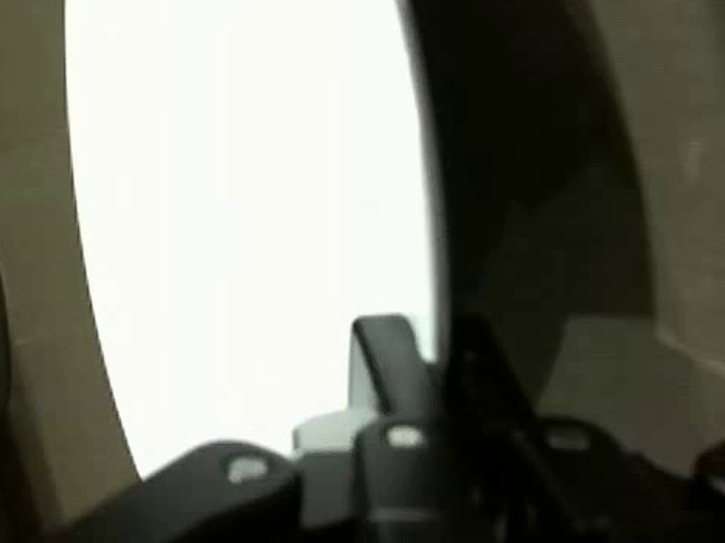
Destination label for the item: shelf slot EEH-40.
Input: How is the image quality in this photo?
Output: Blurry, with an overexposed white area
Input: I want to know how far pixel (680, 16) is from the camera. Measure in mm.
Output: About 155 millimeters.
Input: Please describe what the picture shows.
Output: A dark gripper reaches up from the bottom of the frame in front of a large, glaring white shape with a curved edge, with a dark curved band and brownish surfaces around it.
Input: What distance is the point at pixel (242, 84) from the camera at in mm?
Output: About 231 millimeters.
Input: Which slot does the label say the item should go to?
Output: Shelf slot EEH-40
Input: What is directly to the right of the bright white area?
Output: A dark, curved band is directly to the right of the bright white area.
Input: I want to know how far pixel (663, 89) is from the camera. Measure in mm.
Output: About 160 millimeters.
